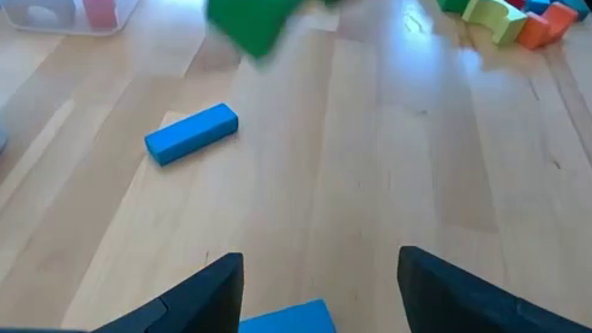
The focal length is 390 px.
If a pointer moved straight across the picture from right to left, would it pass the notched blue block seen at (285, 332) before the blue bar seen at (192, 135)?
yes
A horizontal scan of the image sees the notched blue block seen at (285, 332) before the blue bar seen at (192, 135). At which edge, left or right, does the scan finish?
left
